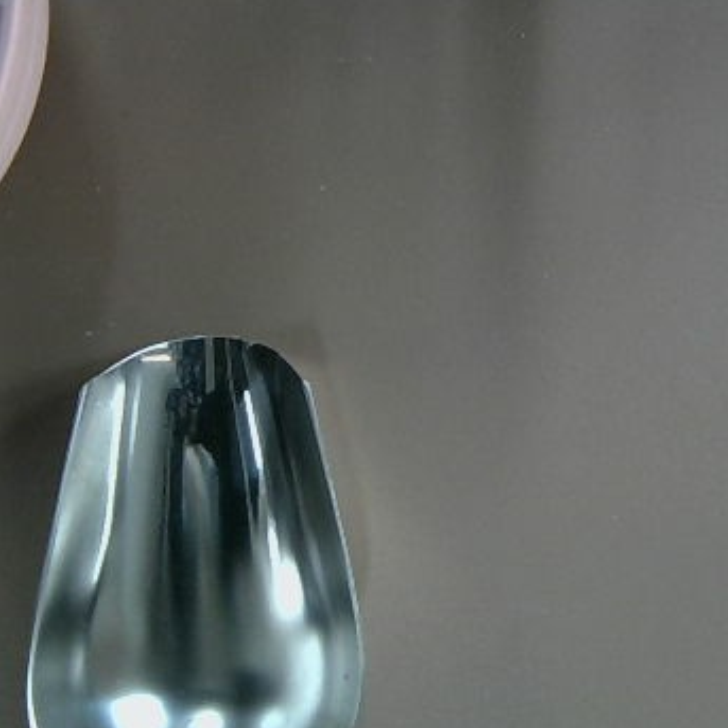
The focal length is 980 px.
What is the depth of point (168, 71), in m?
0.313
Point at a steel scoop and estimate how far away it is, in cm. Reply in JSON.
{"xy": [198, 644], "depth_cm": 29.3}
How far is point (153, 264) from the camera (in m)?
0.315
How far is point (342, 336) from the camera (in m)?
0.320
